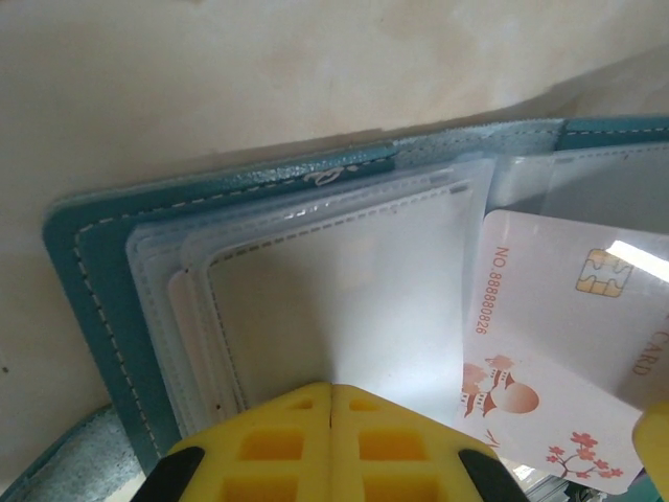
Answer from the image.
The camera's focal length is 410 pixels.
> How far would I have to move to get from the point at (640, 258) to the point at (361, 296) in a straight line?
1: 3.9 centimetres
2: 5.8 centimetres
2: 5.8 centimetres
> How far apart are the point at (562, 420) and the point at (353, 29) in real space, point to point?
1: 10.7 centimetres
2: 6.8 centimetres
1: 10.7 centimetres
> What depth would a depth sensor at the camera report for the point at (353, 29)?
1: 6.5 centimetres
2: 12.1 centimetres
1: 6.5 centimetres
